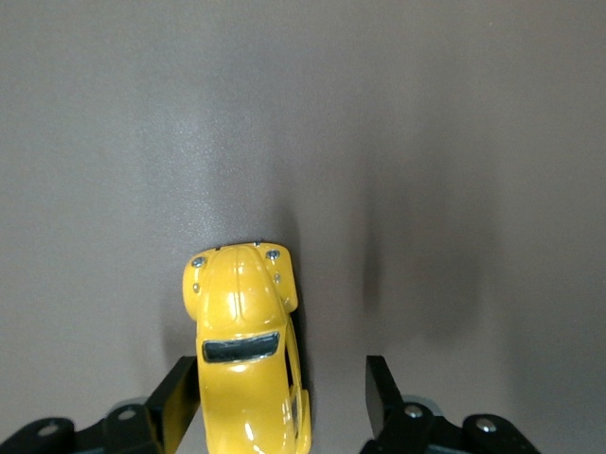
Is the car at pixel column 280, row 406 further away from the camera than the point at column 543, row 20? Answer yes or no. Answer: no
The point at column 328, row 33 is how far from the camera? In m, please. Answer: approximately 0.162 meters
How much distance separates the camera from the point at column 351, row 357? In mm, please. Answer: approximately 173 millimeters
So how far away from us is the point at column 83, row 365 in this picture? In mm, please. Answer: approximately 167 millimeters
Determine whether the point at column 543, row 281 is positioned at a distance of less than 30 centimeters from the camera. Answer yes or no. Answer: yes
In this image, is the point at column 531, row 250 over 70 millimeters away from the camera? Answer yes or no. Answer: yes
